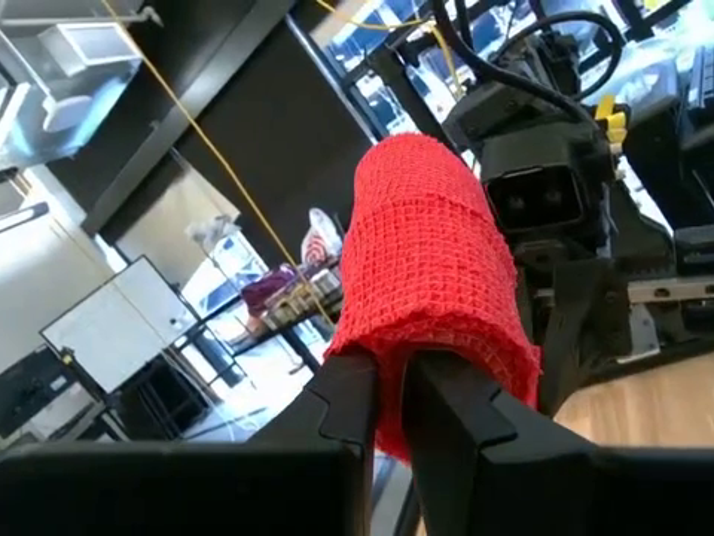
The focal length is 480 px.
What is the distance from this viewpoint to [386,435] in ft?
0.317

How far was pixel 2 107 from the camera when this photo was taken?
9.599 ft

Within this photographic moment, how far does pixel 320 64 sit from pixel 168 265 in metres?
2.298

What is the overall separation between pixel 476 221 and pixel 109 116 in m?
4.502

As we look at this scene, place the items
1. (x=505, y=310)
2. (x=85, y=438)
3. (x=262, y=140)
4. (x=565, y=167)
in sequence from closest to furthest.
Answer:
(x=505, y=310) → (x=565, y=167) → (x=85, y=438) → (x=262, y=140)

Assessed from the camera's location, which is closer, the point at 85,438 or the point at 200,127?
the point at 85,438

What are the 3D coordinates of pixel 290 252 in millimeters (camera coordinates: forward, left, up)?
(3864, 539, 126)

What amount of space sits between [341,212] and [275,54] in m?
1.208

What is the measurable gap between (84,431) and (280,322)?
5.427 ft

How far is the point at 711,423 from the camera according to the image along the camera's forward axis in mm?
508

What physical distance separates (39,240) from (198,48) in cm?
233.5

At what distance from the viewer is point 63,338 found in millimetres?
3903

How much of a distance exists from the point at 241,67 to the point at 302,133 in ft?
2.119

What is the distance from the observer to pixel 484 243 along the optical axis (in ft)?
0.374

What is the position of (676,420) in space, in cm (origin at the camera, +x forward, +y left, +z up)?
(53.7, -34.9, -16.7)

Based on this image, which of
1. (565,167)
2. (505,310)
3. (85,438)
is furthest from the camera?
(85,438)

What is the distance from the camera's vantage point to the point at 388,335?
0.308 ft

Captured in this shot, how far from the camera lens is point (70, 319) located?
398.9 centimetres

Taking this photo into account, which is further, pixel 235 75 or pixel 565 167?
pixel 235 75

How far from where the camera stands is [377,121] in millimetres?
3393

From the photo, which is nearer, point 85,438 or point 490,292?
point 490,292

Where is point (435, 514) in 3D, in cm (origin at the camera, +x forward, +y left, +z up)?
(7.5, -1.2, -3.9)

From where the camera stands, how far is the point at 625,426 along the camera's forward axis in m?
0.573
